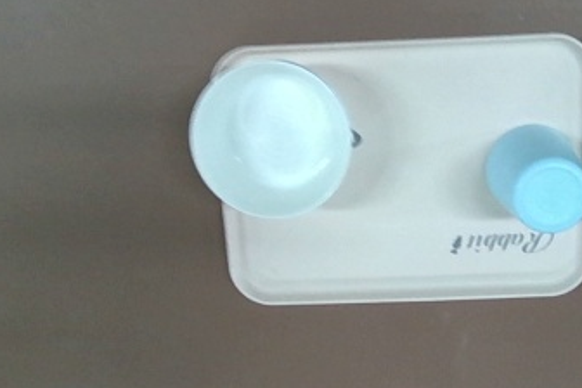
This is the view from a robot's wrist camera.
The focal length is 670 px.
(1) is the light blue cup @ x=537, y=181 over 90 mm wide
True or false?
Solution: False
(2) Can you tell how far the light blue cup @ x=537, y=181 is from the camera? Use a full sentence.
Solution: The light blue cup @ x=537, y=181 is at a depth of 0.47 m.
